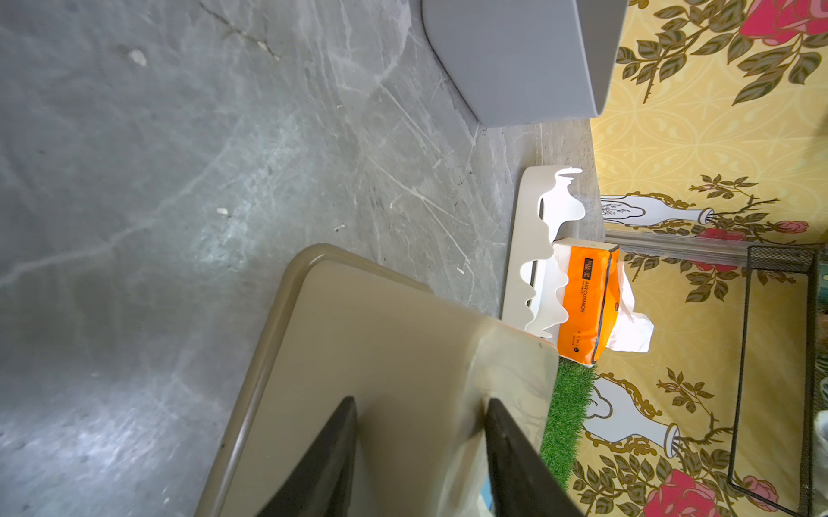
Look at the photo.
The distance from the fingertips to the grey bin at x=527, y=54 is 18.1 cm.
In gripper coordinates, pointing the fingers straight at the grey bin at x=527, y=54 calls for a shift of 6.3 cm right and 10.7 cm up.
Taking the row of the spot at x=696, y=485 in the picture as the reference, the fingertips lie above it.
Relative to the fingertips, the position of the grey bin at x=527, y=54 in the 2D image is higher.
